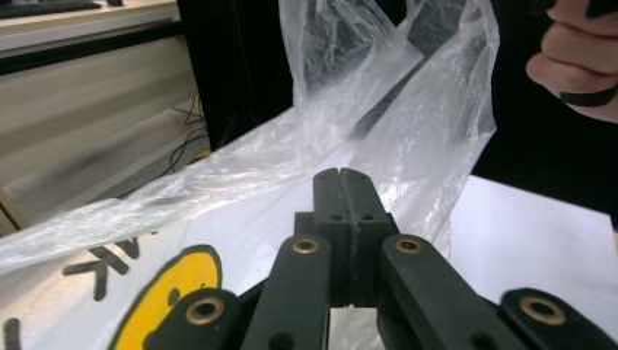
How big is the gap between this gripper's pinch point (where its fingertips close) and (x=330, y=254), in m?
0.046

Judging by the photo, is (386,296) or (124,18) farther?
(124,18)

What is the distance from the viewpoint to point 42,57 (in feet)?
2.391

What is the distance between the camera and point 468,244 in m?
0.389

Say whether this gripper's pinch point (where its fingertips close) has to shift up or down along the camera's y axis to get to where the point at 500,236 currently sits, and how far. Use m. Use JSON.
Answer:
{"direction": "down", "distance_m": 0.071}

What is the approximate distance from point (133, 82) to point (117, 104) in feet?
0.401

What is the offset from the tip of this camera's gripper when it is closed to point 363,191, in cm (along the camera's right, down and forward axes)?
(0.7, -0.2, -1.4)

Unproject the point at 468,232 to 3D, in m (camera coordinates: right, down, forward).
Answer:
(0.205, 0.074, 0.405)

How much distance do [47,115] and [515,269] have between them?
1.504 meters

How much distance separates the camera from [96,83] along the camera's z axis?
1.283 m

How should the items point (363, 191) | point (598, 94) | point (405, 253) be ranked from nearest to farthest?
point (405, 253)
point (363, 191)
point (598, 94)

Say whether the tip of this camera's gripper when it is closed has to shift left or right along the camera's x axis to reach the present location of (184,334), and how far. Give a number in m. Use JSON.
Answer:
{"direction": "left", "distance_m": 0.030}

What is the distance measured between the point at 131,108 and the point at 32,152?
0.418 m

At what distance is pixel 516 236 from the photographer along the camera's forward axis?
1.312ft

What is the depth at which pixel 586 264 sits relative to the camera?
0.368 m

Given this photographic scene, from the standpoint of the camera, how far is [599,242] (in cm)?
39.6

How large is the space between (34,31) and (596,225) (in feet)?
4.571

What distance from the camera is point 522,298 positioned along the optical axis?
2.28 inches

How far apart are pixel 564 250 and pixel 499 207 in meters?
0.088

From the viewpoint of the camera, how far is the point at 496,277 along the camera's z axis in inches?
13.80

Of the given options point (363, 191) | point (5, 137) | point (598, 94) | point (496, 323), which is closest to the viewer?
point (496, 323)

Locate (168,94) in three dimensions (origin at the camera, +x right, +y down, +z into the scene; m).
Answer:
(-0.716, -0.413, 1.603)

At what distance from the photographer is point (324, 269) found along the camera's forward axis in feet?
0.209

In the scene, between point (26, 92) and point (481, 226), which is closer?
point (481, 226)

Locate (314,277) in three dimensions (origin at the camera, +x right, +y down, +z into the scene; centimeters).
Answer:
(0.1, 2.0, 6.1)

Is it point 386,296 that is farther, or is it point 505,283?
point 505,283

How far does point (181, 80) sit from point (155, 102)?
18.6 centimetres
